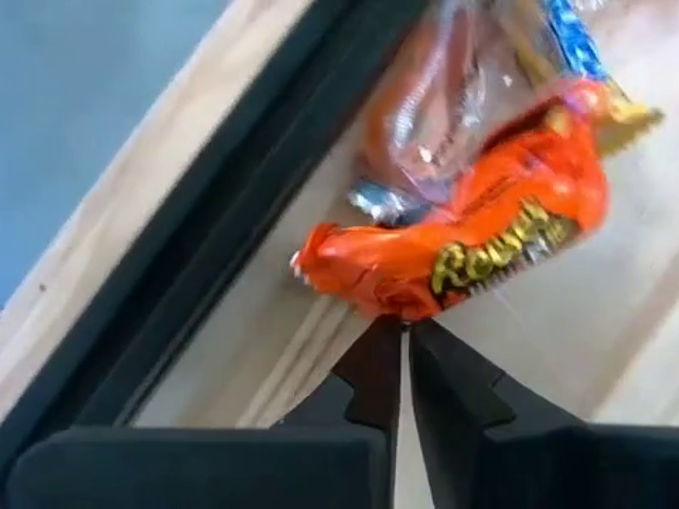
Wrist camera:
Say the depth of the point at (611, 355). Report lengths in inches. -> 4.4 inches.
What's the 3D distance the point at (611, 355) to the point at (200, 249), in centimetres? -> 10.5 centimetres.
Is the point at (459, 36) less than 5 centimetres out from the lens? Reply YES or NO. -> NO.
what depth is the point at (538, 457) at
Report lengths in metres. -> 0.042 metres.
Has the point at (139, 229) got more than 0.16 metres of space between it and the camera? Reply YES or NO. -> NO.
